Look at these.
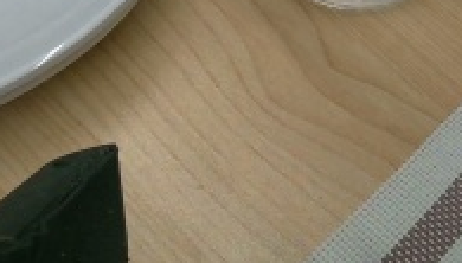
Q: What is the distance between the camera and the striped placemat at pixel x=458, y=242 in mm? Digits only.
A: 138
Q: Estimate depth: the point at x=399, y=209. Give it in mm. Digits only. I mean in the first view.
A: 143
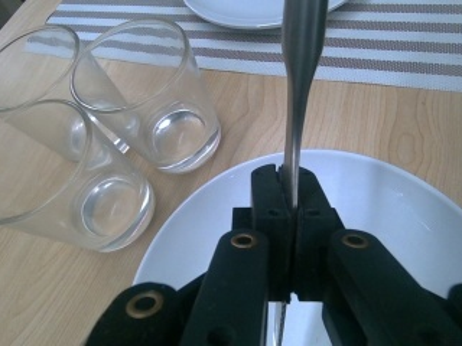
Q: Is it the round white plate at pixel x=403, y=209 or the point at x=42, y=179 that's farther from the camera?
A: point at x=42, y=179
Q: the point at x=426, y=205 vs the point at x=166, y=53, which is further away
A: point at x=166, y=53
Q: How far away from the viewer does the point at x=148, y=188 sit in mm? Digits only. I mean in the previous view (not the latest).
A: 146
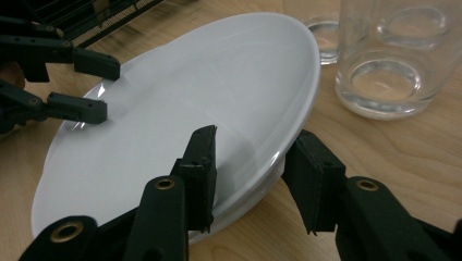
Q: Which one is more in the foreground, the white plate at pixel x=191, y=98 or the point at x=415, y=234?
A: point at x=415, y=234
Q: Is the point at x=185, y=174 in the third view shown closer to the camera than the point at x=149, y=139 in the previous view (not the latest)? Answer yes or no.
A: Yes
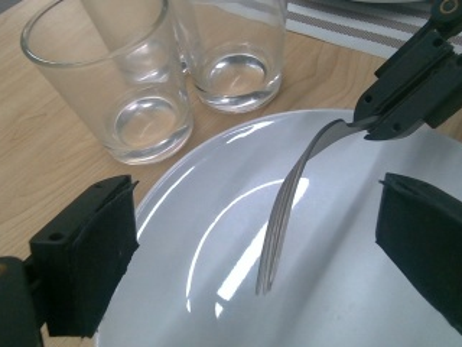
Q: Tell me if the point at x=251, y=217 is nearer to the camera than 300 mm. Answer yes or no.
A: Yes
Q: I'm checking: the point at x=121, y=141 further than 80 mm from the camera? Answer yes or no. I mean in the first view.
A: Yes
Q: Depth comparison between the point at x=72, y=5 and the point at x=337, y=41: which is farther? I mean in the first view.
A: point at x=337, y=41
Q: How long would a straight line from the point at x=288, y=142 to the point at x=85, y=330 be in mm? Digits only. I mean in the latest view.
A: 138
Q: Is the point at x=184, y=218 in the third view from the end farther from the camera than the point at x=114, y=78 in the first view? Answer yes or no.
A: Yes
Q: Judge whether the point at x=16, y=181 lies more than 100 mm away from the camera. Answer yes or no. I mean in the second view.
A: Yes
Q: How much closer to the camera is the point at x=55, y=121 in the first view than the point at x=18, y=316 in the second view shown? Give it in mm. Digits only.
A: 64
